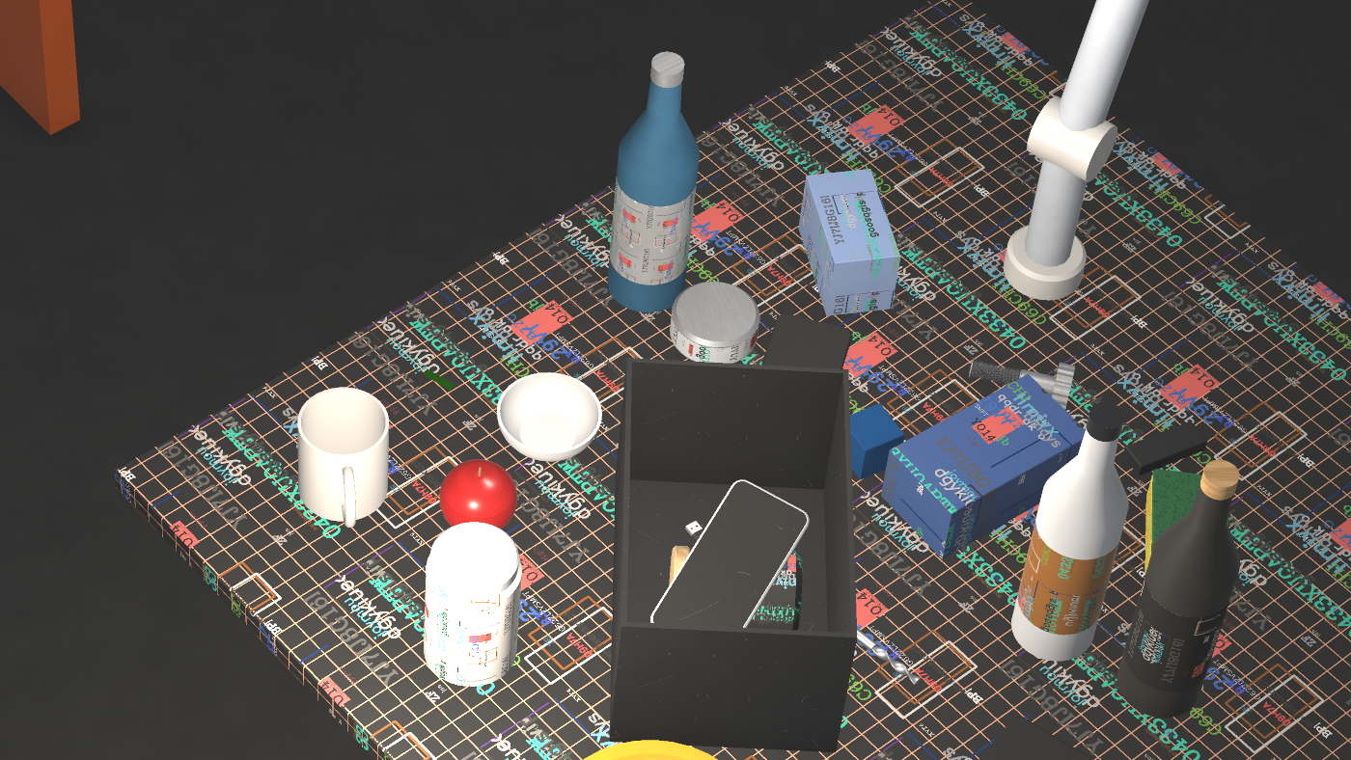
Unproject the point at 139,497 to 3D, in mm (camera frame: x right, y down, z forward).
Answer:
(-492, 108, 3289)

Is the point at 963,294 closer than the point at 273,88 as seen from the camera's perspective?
Yes

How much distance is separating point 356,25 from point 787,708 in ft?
5.726

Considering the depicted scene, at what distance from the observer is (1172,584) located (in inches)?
120.91

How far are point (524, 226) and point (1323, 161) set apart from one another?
103.1cm

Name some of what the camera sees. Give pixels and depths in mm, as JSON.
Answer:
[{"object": "mug", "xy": [343, 454], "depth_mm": 3215}, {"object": "can", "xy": [714, 322], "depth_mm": 3429}]

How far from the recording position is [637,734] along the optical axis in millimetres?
3137

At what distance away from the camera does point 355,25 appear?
4602 millimetres

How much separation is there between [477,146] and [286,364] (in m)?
0.430

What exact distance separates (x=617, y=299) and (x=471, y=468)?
12.11 inches

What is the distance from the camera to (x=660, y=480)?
131.41 inches

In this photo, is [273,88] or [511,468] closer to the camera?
[511,468]

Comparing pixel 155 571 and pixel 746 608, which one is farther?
pixel 155 571

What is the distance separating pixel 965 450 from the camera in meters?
3.303

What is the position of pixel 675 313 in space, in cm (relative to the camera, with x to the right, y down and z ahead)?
(0.0, -6.3, 343.5)

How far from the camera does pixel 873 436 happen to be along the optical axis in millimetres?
3339

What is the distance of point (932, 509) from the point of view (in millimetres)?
3280

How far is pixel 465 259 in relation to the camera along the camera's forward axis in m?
4.352
